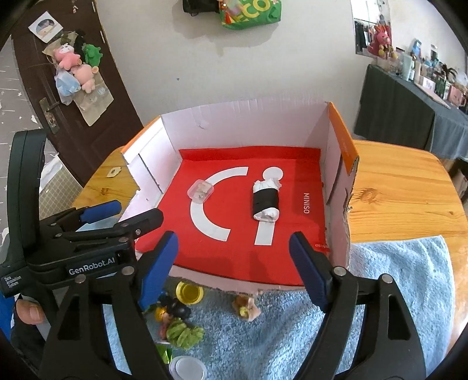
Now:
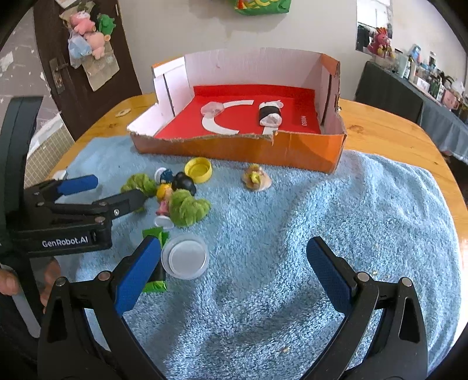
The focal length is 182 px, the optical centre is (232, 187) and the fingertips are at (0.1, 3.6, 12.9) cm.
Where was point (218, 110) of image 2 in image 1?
[207, 194]
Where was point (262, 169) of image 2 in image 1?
[252, 300]
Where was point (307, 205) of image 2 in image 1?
[294, 333]
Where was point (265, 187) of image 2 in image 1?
[254, 317]
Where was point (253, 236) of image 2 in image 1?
[241, 358]
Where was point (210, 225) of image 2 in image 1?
[205, 347]
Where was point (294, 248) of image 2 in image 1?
[275, 371]
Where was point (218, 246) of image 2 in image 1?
[213, 364]
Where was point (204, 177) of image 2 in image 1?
[196, 300]
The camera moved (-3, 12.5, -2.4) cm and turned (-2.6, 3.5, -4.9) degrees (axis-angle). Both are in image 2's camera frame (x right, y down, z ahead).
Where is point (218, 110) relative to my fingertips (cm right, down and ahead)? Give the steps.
Same point in image 1: (207, 194)
Lens distortion: too large to triangulate
Estimated depth ≈ 29.1 cm
Right of the camera ≈ -2.4 cm
Down from the camera ≈ -13.1 cm
Offset = (right, down, depth) − fingertips = (-2.4, -13.1, 29.1) − (0.1, 3.6, 12.9) = (-2.5, -16.7, 16.2) cm
Would closing now pinch that exact spot? no
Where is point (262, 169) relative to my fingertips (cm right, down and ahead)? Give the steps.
Same point in image 1: (252, 300)
Lens distortion: too large to triangulate
Estimated depth ≈ 18.4 cm
Right of the camera = (x − centre x) × depth ÷ focal length = (262 − 232) × 18.4 ÷ 182 = 3.0 cm
Down from the camera = (y − centre y) × depth ÷ focal length = (169 − 187) × 18.4 ÷ 182 = -1.8 cm
Offset = (right, down, depth) − fingertips = (3.0, -1.8, 18.4) − (0.1, 3.6, 12.9) = (2.9, -5.4, 5.5) cm
Would closing now pinch that exact spot? no
